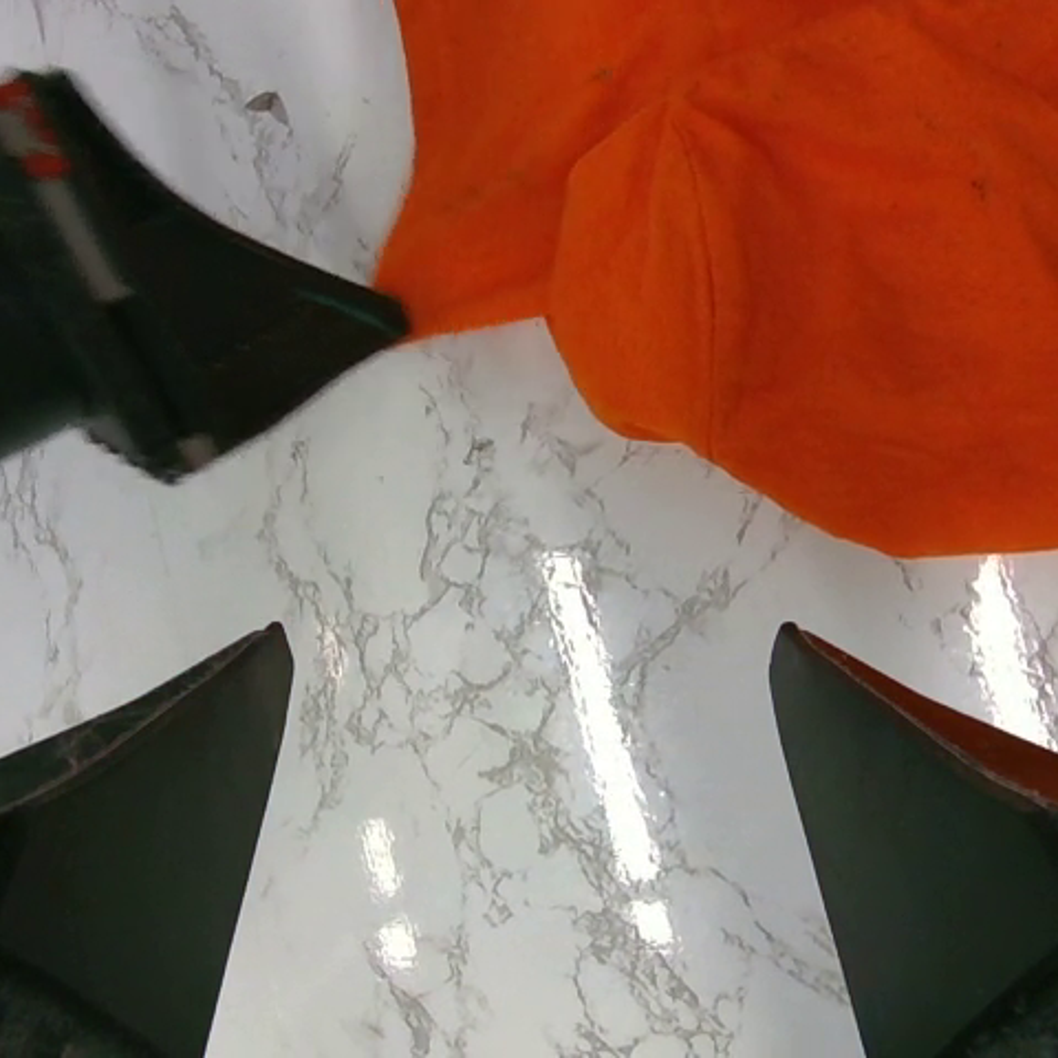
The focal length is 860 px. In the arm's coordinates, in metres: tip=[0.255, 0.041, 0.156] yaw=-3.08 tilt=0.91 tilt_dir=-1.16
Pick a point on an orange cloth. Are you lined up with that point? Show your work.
Orange cloth: at (843, 247)
Where the gripper would land if lowered straight down: (709, 582)
Error right in the picture ~ 0.045 m
Error up in the picture ~ 0.093 m
Picture right, in the arm's axes = (cos(yaw), sin(yaw)) = (cos(-3.08), sin(-3.08)) = (-0.998, -0.062)
Picture up, in the arm's axes = (-sin(yaw), cos(yaw)) = (0.062, -0.998)
Move = error right * picture right + error up * picture up = 0.045 * (-0.998, -0.062) + 0.093 * (0.062, -0.998) = (-0.039, -0.096) m
Target = tip + move = (0.255, 0.041) + (-0.039, -0.096) = (0.216, -0.055) m
Length of the move = sqrt((-0.039)**2 + (-0.096)**2) = 0.104 m
Lined up (within 0.02 m)? 0.104 >= 0.02, so no
